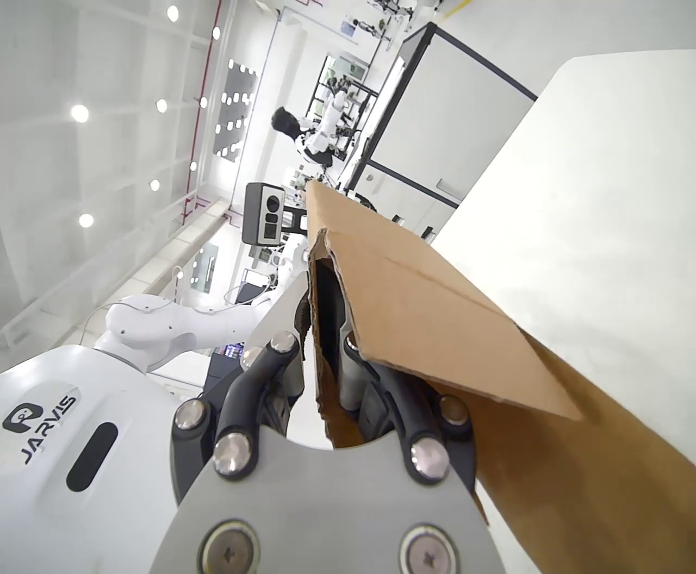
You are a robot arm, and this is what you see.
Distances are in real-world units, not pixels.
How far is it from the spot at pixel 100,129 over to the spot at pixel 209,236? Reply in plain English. The Euclidean distance from the spot at pixel 100,129 to the spot at pixel 209,236 measures 312.9 centimeters.
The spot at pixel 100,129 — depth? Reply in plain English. The spot at pixel 100,129 lies at roughly 393.7 centimeters from the camera.
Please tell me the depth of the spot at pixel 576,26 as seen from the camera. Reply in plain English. Along the camera's viewing axis, the spot at pixel 576,26 is 125.7 centimeters out.
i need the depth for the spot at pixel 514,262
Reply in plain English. The range from the camera to the spot at pixel 514,262 is 40.9 centimeters.
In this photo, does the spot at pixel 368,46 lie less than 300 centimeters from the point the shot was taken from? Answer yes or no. no
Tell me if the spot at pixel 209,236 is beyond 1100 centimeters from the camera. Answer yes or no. no
